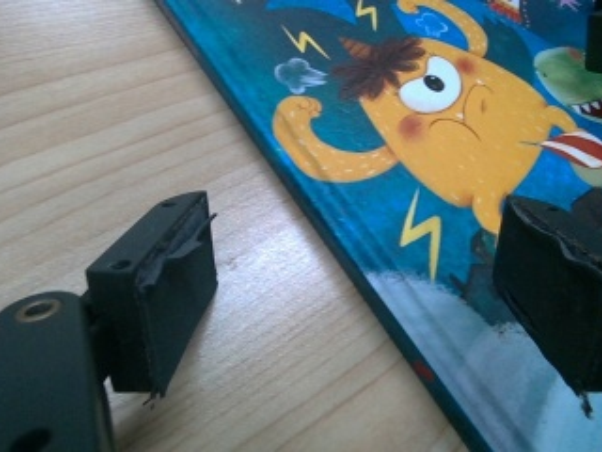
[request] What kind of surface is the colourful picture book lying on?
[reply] A light wooden surface
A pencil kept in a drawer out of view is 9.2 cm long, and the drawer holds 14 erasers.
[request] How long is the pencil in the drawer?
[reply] The pencil is 9.2 cm long.
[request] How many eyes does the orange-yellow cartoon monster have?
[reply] The monster has one eye.
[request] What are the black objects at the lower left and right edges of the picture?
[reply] Gripper fingers
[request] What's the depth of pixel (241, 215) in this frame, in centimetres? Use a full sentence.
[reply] From the viewpoint of this photo, pixel (241, 215) is 11.6 cm away.
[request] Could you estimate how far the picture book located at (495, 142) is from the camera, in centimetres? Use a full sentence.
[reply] The scene depth at the picture book located at (495, 142) is 14.0 cm.
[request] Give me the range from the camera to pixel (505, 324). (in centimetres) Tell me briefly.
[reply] In camera coordinates, pixel (505, 324) has a depth of 10.6 cm.
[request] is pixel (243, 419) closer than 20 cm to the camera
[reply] yep
